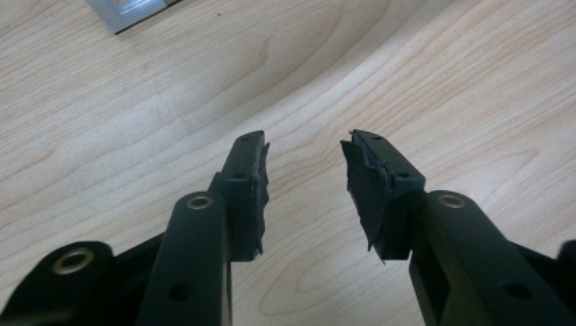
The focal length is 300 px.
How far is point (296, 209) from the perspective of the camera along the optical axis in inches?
6.19

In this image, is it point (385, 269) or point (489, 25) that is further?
point (489, 25)

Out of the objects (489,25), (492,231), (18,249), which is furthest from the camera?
(489,25)

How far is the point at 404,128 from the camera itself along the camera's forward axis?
16.5cm

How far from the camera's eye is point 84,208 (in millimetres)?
155

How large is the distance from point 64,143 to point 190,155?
0.229 feet

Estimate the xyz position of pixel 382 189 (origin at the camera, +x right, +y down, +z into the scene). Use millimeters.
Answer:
(27, 7, 84)

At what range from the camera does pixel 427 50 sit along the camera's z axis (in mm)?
173

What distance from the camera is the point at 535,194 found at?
16.1 centimetres

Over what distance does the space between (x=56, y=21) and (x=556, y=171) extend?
299 millimetres

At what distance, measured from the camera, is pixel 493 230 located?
0.216 feet

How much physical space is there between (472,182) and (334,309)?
10.1 centimetres

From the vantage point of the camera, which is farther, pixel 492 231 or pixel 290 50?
pixel 290 50

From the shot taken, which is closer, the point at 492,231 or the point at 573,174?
the point at 492,231

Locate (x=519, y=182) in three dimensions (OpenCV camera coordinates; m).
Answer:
(0.128, 0.011, 0.162)

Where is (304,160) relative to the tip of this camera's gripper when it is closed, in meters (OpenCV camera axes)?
(0.004, 0.003, 0.054)

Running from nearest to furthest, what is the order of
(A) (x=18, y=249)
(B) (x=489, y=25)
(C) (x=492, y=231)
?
(C) (x=492, y=231), (A) (x=18, y=249), (B) (x=489, y=25)

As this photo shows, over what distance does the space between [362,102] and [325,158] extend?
0.127 ft

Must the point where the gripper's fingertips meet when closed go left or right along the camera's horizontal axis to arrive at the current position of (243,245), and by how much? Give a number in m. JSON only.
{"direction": "left", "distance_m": 0.018}

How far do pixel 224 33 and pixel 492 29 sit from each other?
161 millimetres

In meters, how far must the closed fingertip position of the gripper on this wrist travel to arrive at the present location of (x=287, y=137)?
0.06

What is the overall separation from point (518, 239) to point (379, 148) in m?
0.12

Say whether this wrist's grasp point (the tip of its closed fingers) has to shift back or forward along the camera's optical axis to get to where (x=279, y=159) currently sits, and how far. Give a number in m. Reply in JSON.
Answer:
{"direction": "forward", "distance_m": 0.054}

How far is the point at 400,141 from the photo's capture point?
0.16 metres

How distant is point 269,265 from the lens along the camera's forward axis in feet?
0.50

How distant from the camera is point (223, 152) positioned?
161 millimetres

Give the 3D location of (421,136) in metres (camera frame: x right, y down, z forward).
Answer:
(0.075, -0.015, 0.165)
